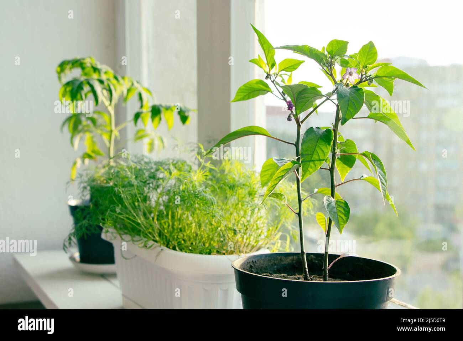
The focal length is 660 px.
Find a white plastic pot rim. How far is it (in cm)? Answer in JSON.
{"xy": [177, 256], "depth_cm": 95.4}
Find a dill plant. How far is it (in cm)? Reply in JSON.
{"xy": [190, 206], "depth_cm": 97.0}
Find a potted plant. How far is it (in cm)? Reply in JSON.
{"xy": [328, 158], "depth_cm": 78.0}
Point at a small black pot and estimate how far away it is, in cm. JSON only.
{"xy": [312, 291], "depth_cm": 75.3}
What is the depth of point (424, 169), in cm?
96.3
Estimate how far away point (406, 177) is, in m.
0.98
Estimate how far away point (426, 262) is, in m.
0.96
